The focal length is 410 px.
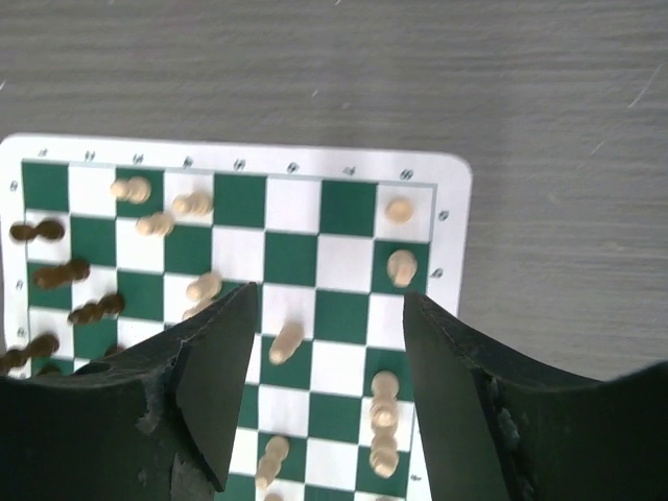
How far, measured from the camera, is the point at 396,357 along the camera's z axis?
0.278m

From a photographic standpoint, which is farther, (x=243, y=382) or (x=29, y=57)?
(x=29, y=57)

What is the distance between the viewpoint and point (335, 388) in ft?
0.939

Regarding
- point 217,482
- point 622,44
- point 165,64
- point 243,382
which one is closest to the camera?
point 217,482

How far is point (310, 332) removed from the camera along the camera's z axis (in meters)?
0.283

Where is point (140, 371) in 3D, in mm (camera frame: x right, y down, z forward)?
(-36, 22, 75)

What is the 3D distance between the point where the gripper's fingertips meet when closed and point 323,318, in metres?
0.135

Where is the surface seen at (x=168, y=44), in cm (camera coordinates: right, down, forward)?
(-11.2, -13.8, 27.2)

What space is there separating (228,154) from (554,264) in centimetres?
22.5

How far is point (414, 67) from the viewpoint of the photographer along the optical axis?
25.4cm

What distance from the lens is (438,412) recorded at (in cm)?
10.0

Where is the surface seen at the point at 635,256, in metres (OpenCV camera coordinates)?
(0.186, 0.004, 0.252)

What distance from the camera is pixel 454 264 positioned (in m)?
0.265

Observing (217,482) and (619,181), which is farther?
(619,181)

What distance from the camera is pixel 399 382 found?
280 millimetres

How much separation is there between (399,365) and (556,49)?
0.726 ft

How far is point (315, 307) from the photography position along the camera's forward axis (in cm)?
28.1

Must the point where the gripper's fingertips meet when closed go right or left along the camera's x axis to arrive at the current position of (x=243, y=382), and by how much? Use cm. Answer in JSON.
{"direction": "left", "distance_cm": 2.7}

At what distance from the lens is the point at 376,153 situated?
0.862 ft

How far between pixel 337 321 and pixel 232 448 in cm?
16.4

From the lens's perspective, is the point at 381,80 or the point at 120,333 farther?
the point at 120,333

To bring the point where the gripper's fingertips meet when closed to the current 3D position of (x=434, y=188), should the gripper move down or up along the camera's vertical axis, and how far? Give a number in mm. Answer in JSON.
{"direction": "up", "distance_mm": 57}

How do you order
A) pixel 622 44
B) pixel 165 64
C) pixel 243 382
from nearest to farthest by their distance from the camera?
pixel 243 382, pixel 622 44, pixel 165 64

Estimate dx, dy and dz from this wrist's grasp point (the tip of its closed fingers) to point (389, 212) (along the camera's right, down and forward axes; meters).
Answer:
(0.037, -0.042, 0.108)

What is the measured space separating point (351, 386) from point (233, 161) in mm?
175

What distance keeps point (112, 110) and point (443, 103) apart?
0.739ft

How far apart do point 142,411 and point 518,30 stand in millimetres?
278
